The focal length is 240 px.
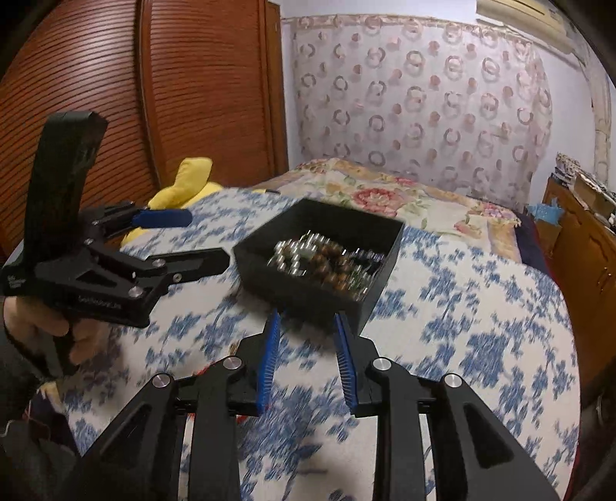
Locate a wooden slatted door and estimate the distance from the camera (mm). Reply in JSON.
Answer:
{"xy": [154, 96], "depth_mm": 577}

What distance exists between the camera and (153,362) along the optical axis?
17.3cm

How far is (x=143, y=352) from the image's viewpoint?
7.10 inches

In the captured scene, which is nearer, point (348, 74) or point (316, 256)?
point (316, 256)

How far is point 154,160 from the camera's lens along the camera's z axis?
70.2cm

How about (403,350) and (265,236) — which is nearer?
(403,350)

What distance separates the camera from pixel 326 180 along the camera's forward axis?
120.5 cm

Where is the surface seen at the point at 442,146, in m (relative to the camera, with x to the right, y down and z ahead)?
(1.098, -0.919, 1.540)

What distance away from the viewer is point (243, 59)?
838 mm

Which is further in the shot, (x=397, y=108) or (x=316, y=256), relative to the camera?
(x=397, y=108)

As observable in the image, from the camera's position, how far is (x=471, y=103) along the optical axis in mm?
1192

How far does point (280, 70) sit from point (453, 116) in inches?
59.64

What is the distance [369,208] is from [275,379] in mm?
931

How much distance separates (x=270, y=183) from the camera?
3.799 ft

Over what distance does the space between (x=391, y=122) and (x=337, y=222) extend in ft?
6.145

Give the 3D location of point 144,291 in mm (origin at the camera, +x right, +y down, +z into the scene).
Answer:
(-73, 14, 89)

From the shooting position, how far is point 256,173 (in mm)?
1253

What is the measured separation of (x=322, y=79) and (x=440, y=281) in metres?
2.165
